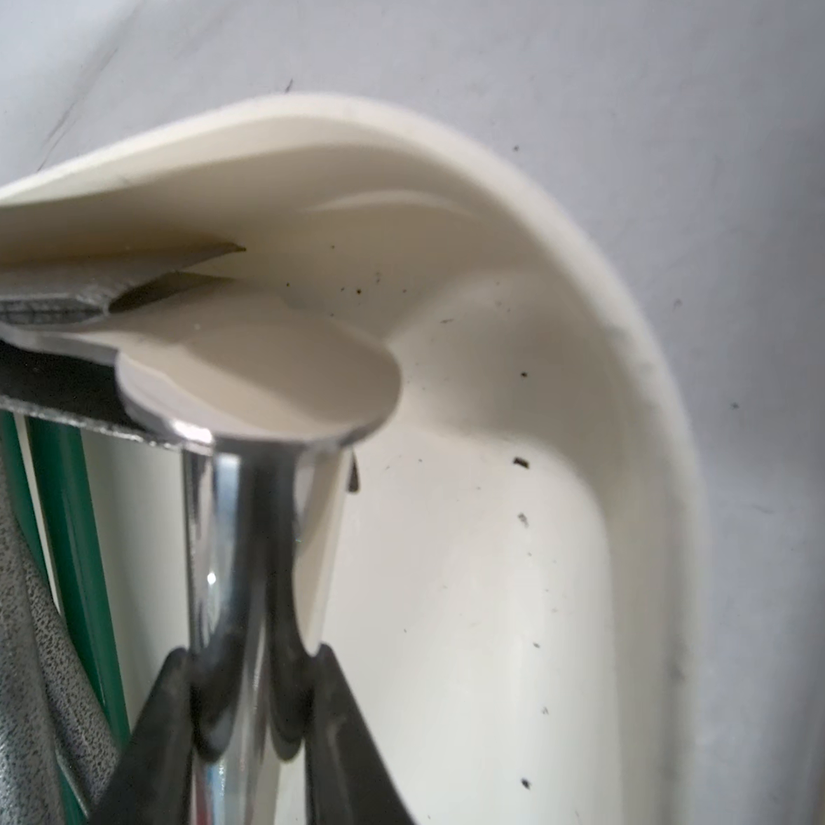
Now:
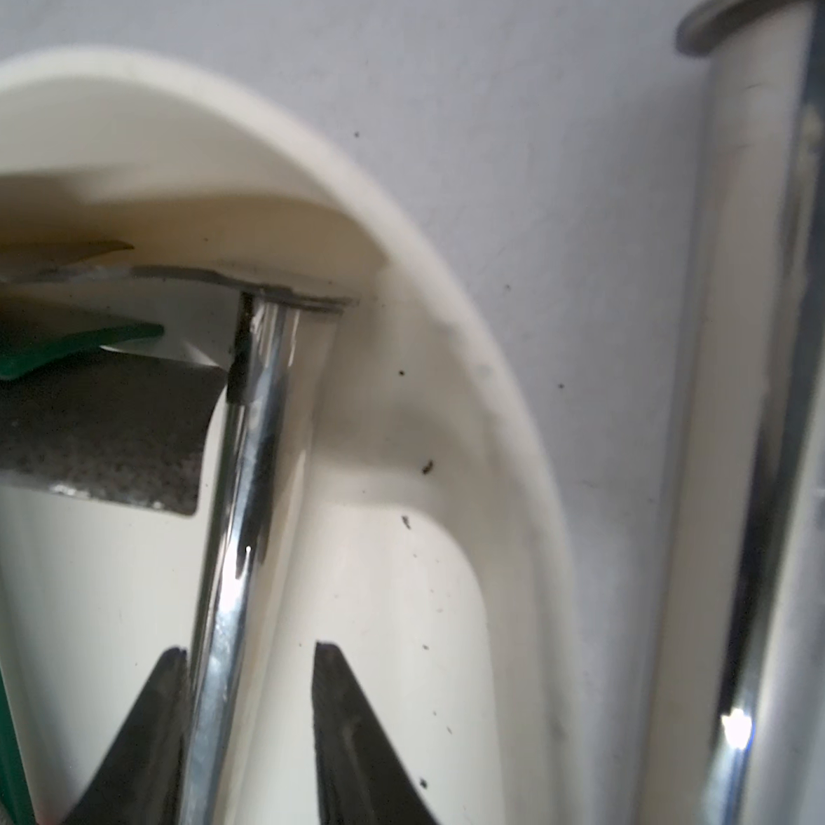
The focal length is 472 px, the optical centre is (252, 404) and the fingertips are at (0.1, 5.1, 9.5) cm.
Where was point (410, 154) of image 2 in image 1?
[574, 167]
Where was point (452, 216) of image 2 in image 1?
[619, 229]
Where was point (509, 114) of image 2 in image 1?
[693, 127]
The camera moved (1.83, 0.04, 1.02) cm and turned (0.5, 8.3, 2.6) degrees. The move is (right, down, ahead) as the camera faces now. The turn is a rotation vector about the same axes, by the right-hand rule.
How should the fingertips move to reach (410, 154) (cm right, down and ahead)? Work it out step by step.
Same point in image 1: (574, 167)
Lens distortion: small
Corrected for the turn = (574, 167) rotated by (-0.5, -8.3, -2.6) degrees = (471, 179)
Shift in x = 471 - 410 = 61 px
Pixels from centre = 471 - 252 = 219 px
Depth = (focal length * move right - pixels from centre * move ahead) / shift = (472 * 1.83 - 219 * 1.02) / 61 = (863.76 - 223.38) / 61 = 640.38 / 61 = 10.5 cm
Right of the camera ≈ 3.5 cm
Down from the camera ≈ -5.2 cm
Offset = (right, down, depth) - fingertips = (3.5, -5.2, 10.5) - (0.1, 5.1, 9.5) = (3.4, -10.3, 1.0) cm
Would closing now pinch that exact spot? no
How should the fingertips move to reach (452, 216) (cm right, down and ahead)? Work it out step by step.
Same point in image 1: (619, 229)
Lens distortion: small
Corrected for the turn = (619, 229) rotated by (-0.5, -8.3, -2.6) degrees = (512, 236)
Shift in x = 512 - 452 = 60 px
Pixels from centre = 512 - 252 = 260 px
Depth = (focal length * move right - pixels from centre * move ahead) / shift = (472 * 1.83 - 260 * 1.02) / 60 = (863.76 - 265.2) / 60 = 598.56 / 60 = 10.0 cm
Right of the camera ≈ 4.2 cm
Down from the camera ≈ -3.7 cm
Offset = (right, down, depth) - fingertips = (4.2, -3.7, 10.0) - (0.1, 5.1, 9.5) = (4.1, -8.8, 0.5) cm
Would closing now pinch that exact spot? no
